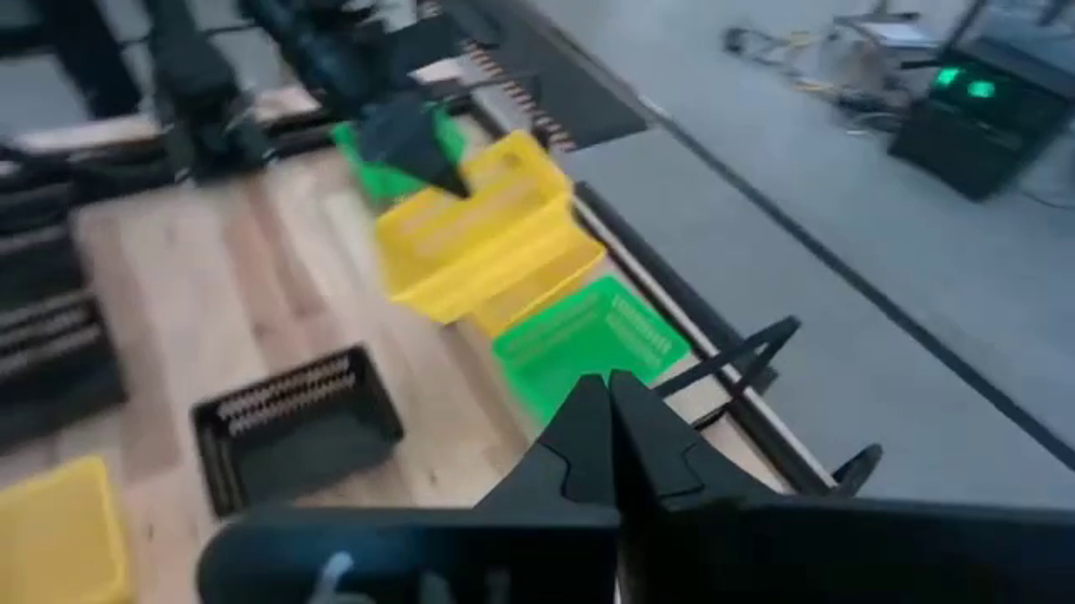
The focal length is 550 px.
To protect a centred gripper from the black basket seen at (304, 428), on which side should a bumper pad go, right or left? Format: JSON
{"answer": "left"}
Going by the picture, should the yellow basket seen at (61, 534) be shifted right or left to make it more off-centre? Format: JSON
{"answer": "left"}
Would lifting the yellow basket seen at (61, 534) straight up in the picture leave it on the right side of the image? Format: JSON
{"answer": "no"}
